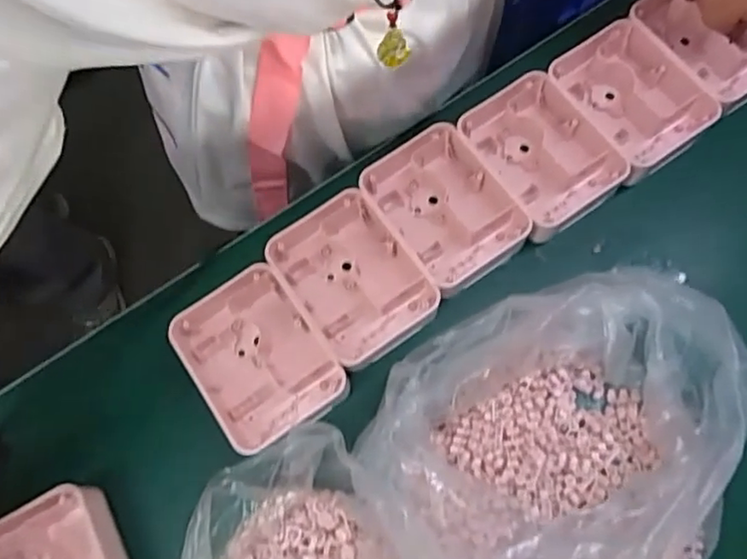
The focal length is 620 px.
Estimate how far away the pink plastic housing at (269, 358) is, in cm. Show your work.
Endpoints: (213, 290), (301, 423)
True size ≈ 12.9 cm
Size in the image = sqrt((301 - 213)^2 + (423 - 290)^2) = 159 px
Depth = focal length * true size / size in the image = 620 * 12.9 / 159 = 50.3 cm
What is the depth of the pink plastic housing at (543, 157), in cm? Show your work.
Endpoints: (506, 86), (588, 213)
True size ≈ 13.2 cm
Size in the image = sqrt((588 - 506)^2 + (213 - 86)^2) = 151 px
Depth = focal length * true size / size in the image = 620 * 13.2 / 151 = 54.2 cm
